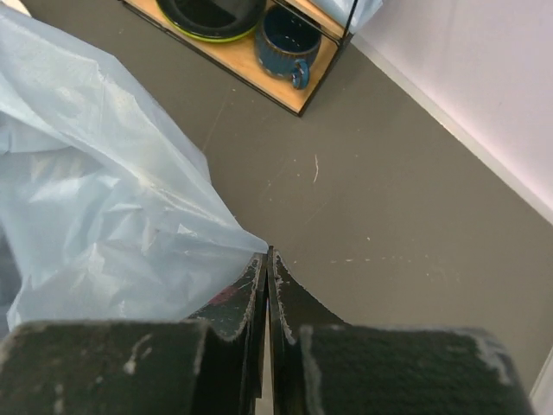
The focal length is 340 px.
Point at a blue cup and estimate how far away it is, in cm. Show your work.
Pixel: (287, 41)
Edges: (256, 29), (313, 61)
Apparent size = √((313 - 256)² + (61 - 29)²) = 65 px
Actual size ≈ 8.0 cm
Distance from the camera = focal length × actual size / apparent size = 340 × 8.0 / 65 = 41.8 cm
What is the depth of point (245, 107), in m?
0.469
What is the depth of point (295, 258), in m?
0.442
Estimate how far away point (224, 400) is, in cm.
4.3
